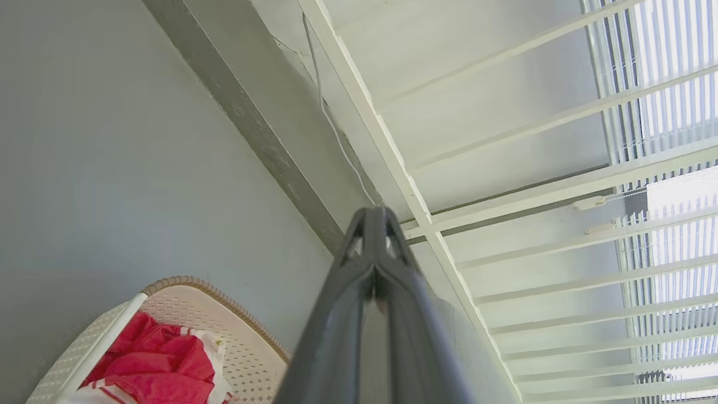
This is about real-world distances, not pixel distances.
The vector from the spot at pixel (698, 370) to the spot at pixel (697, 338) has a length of 8 inches.
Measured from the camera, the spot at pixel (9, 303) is 13 inches away.
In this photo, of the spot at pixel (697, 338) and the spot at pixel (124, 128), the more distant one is the spot at pixel (697, 338).
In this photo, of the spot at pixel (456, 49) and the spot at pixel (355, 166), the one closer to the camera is the spot at pixel (456, 49).
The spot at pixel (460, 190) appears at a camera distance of 45 inches.
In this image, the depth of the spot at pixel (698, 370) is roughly 46 inches.
